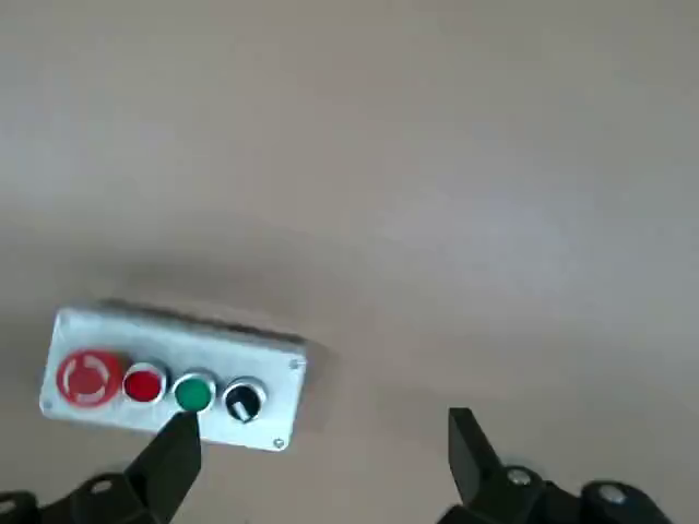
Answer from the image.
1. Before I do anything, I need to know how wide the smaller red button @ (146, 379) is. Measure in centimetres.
Around 2.7 cm, I'd say.
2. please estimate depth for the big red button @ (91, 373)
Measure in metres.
Close to 0.265 m.
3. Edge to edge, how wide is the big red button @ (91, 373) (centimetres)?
About 3.9 cm, judging by the image.
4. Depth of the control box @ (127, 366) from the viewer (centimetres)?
Close to 28.2 cm.
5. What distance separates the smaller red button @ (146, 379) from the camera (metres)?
The smaller red button @ (146, 379) sits about 0.276 m away.
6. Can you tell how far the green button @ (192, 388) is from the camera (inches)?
About 11.0 in from the camera.
